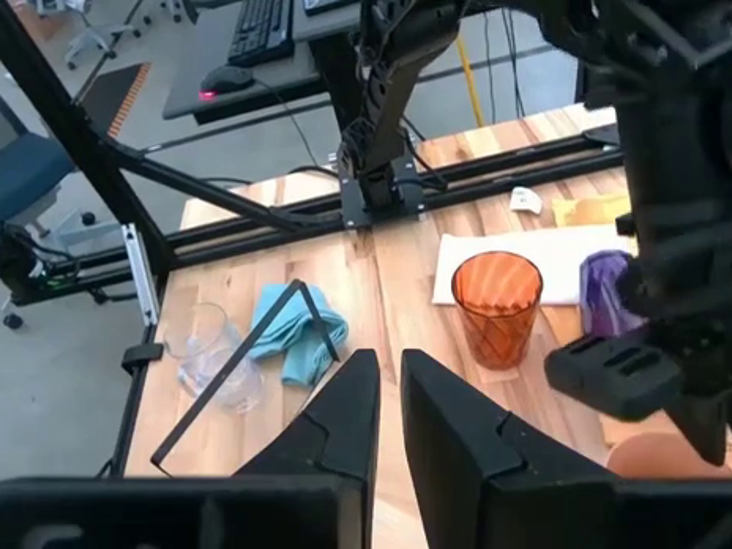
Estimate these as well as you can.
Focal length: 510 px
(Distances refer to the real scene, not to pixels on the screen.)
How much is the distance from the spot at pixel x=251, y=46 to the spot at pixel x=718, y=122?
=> The straight-line distance between the spot at pixel x=251, y=46 and the spot at pixel x=718, y=122 is 1115 mm.
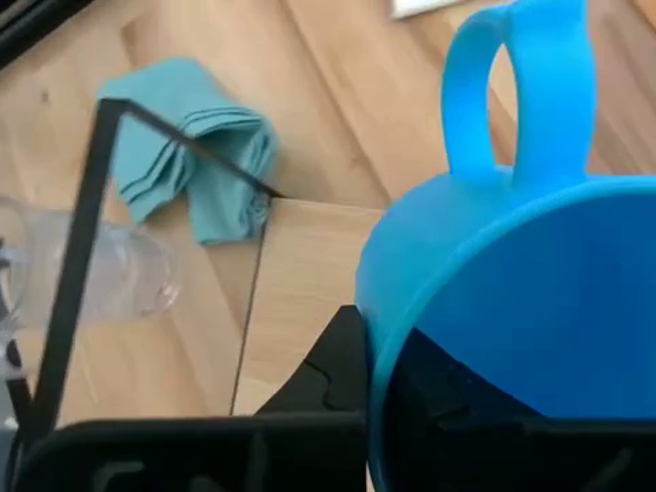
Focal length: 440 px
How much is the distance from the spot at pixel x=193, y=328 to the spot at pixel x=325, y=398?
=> The straight-line distance between the spot at pixel x=193, y=328 and the spot at pixel x=325, y=398 is 289 mm.
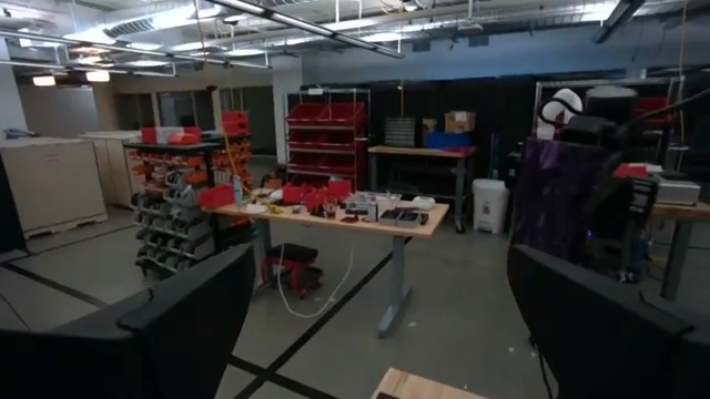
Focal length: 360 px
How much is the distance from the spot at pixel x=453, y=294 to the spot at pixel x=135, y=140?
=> The straight-line distance between the spot at pixel x=453, y=294 and the spot at pixel x=135, y=140 is 3255 mm.
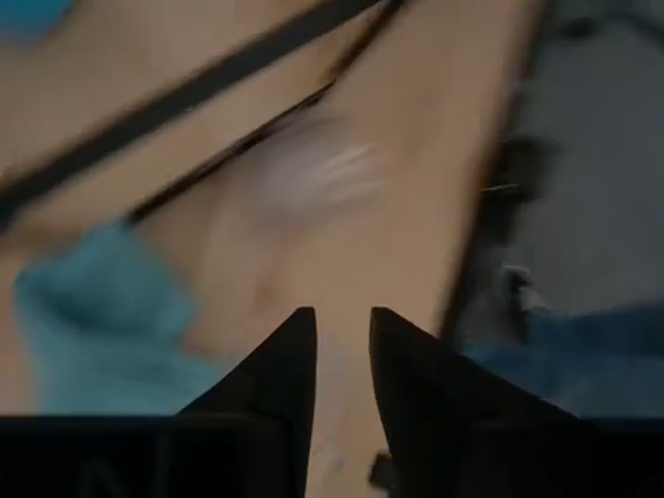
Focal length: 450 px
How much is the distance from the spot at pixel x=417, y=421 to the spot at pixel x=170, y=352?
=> The straight-line distance between the spot at pixel x=417, y=421 and the spot at pixel x=170, y=352 is 244 mm.
